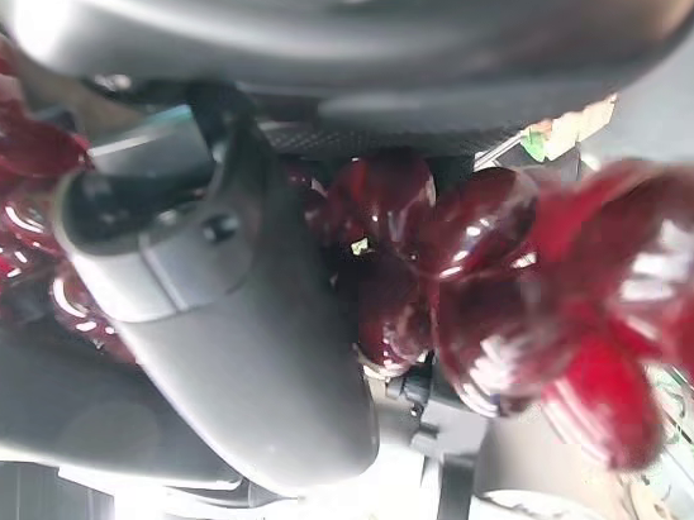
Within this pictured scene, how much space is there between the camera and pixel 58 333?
0.315 ft

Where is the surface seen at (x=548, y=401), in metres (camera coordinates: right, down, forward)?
(0.042, 0.030, 0.081)

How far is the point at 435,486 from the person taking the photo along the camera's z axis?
0.162 meters

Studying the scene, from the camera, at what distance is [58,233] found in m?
0.059

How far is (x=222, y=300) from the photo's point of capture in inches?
2.41

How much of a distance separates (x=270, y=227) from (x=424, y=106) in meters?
0.033

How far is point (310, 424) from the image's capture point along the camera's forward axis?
80 millimetres

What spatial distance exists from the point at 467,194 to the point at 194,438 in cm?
9.6

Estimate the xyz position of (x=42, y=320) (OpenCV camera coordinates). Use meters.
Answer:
(-0.077, 0.015, 0.095)

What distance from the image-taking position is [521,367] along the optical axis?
77 mm

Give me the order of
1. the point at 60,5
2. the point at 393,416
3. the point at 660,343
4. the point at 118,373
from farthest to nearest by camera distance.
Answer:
the point at 393,416 > the point at 118,373 > the point at 660,343 > the point at 60,5

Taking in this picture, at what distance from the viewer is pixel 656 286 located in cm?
6.9

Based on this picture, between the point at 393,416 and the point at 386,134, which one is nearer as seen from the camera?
the point at 386,134

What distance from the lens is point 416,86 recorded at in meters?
0.062

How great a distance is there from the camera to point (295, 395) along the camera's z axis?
0.250 ft

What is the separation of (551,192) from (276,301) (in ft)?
0.208

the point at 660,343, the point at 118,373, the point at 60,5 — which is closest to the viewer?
the point at 60,5

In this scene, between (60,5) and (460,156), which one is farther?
(460,156)

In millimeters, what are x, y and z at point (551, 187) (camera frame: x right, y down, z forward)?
(45, -16, 86)

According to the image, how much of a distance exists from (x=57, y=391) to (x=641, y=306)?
0.420 ft

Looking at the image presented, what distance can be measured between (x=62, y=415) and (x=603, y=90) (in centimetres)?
13.0

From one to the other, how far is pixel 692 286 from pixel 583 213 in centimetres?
2.2

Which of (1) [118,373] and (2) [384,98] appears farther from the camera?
(1) [118,373]
